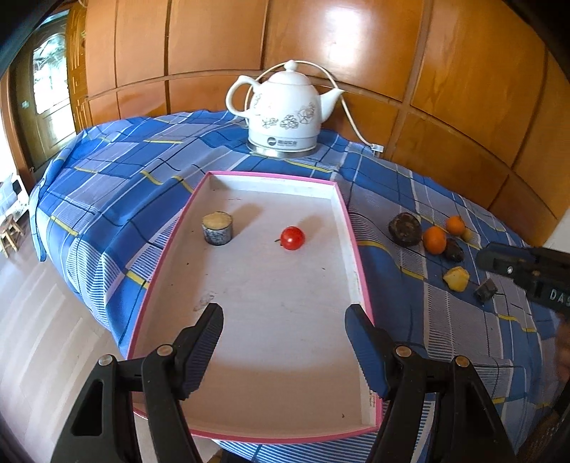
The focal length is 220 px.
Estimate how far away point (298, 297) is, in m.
0.205
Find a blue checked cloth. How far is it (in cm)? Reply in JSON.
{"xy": [105, 204], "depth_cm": 24.9}
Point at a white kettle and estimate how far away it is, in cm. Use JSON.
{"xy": [285, 113], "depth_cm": 34.1}
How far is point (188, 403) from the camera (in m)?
0.127
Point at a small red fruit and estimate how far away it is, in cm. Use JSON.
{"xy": [291, 240], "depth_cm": 22.9}
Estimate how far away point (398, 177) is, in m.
0.431
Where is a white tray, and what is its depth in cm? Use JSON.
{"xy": [284, 376], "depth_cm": 15.3}
